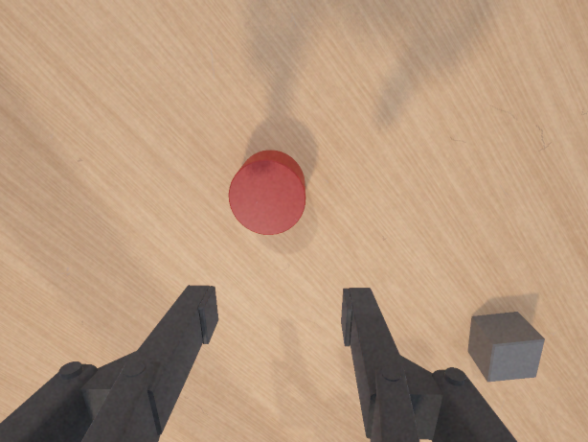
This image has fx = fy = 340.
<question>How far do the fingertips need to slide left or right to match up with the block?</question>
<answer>Right by 0.142 m</answer>
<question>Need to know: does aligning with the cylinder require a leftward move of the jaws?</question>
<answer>Yep</answer>
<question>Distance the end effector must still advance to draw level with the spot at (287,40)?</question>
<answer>About 0.102 m</answer>
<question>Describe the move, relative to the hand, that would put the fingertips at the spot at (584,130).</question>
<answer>Right by 0.174 m, up by 0.053 m, forward by 0.108 m</answer>
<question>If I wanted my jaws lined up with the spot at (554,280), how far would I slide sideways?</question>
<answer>Right by 0.188 m</answer>
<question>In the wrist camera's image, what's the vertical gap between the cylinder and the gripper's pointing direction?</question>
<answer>Up by 0.025 m</answer>
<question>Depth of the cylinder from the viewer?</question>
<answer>About 0.183 m</answer>
